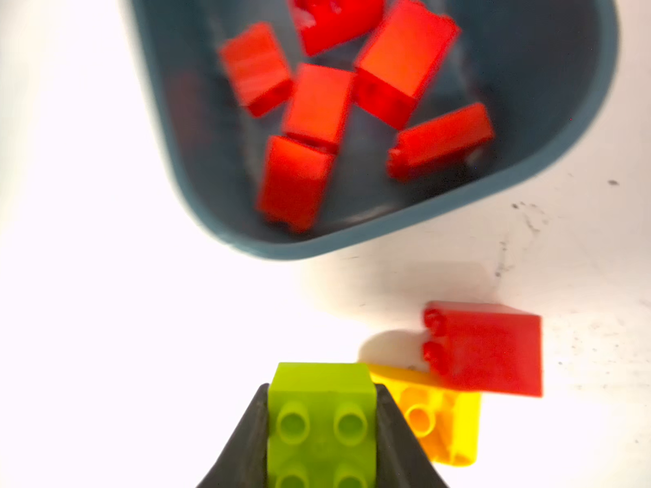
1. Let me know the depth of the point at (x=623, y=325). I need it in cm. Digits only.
14.2
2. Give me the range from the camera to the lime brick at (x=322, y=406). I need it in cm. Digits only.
7.2
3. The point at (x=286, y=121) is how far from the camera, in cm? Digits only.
14.8
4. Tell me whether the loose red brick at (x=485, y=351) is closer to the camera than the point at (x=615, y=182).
yes
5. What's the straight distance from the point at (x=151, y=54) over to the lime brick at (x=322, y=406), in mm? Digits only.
143
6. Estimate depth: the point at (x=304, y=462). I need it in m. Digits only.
0.071
